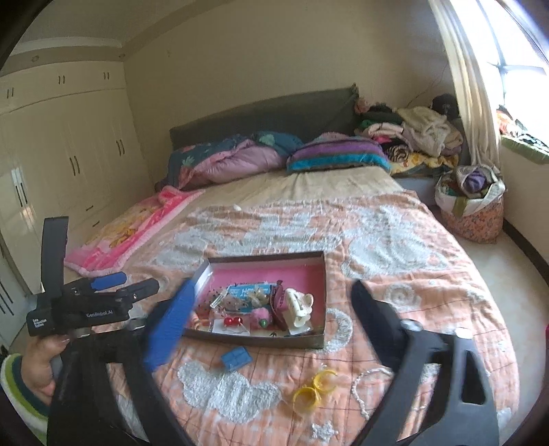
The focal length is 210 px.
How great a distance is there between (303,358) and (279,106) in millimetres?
2153

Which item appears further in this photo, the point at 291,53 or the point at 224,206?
the point at 291,53

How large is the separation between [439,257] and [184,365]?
575mm

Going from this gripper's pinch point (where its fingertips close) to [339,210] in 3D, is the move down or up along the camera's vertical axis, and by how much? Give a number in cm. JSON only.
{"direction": "up", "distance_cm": 8.6}

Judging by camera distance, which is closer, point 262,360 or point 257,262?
point 262,360

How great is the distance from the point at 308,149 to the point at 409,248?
97.9cm

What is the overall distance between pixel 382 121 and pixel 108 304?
1908 millimetres

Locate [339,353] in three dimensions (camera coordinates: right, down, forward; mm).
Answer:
(102, 198, 268)

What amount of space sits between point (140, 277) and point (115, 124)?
271.0cm

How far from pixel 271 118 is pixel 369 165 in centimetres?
124.5

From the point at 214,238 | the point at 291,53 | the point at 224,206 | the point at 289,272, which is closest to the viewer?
the point at 289,272

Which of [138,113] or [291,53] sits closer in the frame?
[291,53]

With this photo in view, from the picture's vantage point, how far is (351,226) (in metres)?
0.60

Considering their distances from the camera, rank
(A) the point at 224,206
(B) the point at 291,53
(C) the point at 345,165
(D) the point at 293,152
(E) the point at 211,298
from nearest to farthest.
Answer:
1. (E) the point at 211,298
2. (A) the point at 224,206
3. (C) the point at 345,165
4. (D) the point at 293,152
5. (B) the point at 291,53

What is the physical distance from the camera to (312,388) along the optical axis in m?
0.22

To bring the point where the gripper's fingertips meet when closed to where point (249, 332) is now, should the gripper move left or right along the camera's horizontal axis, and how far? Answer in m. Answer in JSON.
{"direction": "left", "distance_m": 0.042}

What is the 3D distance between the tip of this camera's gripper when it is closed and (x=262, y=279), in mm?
353

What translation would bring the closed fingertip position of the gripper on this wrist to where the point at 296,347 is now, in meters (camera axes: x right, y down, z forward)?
(0.037, 0.158, 0.163)

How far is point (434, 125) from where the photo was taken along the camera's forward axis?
3.774ft

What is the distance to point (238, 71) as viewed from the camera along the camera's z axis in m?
1.91

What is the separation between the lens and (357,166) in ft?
3.80

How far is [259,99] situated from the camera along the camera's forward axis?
80.02 inches

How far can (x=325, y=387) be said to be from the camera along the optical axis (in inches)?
8.75

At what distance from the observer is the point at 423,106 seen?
1.44m

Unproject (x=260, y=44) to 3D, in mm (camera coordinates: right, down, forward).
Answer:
(-134, -2022, 1714)

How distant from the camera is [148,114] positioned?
2252 millimetres

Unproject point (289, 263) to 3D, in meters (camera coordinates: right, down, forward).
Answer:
(0.040, 0.091, 0.488)
